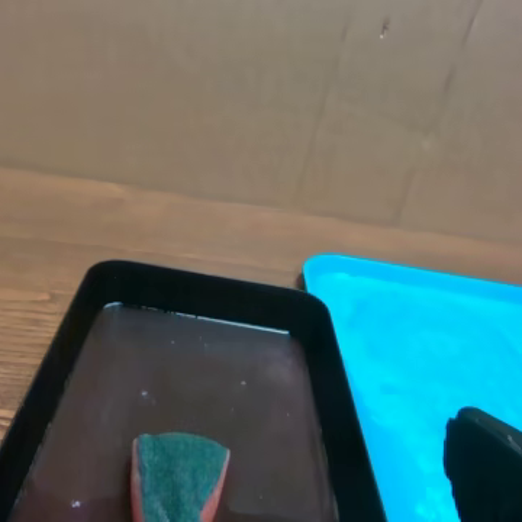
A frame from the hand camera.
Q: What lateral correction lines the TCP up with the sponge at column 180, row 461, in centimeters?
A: Something like 2.0 cm to the left.
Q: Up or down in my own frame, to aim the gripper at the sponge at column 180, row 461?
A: Move down.
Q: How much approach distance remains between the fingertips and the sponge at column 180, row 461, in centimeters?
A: I'd say 10.2 cm.
